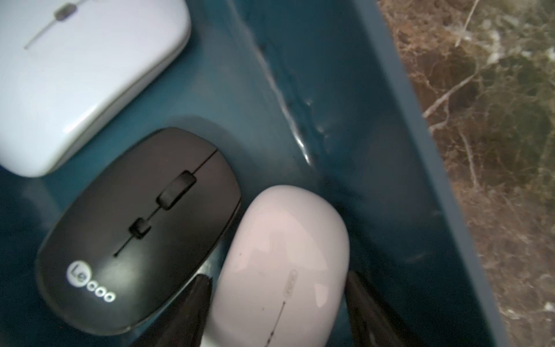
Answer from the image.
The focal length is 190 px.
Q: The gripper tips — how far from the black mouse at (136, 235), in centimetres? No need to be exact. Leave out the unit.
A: 7
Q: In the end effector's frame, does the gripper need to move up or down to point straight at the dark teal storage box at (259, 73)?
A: up
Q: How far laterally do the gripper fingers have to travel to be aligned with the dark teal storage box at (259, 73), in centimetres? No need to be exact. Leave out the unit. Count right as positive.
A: -1
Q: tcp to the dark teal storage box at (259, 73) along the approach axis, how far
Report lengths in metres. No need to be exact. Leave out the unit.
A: 0.06
